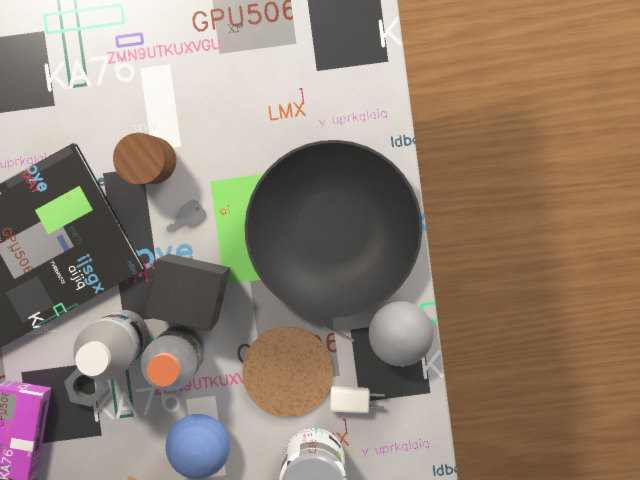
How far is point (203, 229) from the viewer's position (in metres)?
1.162

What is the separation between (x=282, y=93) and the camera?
1.155 metres

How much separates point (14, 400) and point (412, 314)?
418 millimetres

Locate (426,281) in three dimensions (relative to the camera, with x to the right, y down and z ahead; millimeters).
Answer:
(113, 44, 1165)

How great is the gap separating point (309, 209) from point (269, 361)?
0.546 feet

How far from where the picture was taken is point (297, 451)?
3.542ft

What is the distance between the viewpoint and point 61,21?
1.152 metres

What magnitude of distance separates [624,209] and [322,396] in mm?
840

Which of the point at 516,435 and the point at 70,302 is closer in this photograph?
the point at 70,302

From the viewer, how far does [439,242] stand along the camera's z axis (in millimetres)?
1812

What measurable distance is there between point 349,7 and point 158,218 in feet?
0.980

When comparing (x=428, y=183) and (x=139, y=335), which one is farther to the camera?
(x=428, y=183)

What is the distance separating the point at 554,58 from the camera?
5.892 ft

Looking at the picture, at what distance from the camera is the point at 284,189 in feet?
3.759

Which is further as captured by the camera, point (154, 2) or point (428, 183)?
point (428, 183)

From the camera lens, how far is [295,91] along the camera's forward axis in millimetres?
1155

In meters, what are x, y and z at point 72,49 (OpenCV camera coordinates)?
(-0.259, -0.200, 1.153)
